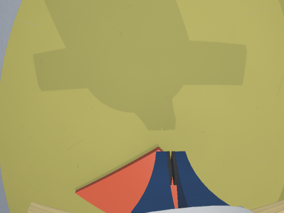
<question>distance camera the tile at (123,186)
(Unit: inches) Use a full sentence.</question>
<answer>The distance between the lens and the tile at (123,186) is 5.2 in.</answer>
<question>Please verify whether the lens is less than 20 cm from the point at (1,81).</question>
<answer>Yep</answer>
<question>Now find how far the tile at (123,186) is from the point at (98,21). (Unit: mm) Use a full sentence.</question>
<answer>A straight line from the point at (98,21) to the tile at (123,186) would be 127 mm long.</answer>
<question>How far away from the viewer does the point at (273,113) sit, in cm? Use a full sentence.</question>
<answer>The z-distance from the camera to the point at (273,113) is 10.1 cm.</answer>
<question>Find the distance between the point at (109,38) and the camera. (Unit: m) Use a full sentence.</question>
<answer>The range from the camera to the point at (109,38) is 0.087 m.</answer>
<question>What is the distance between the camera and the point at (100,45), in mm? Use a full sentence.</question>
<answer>Along the camera's viewing axis, the point at (100,45) is 89 mm out.</answer>
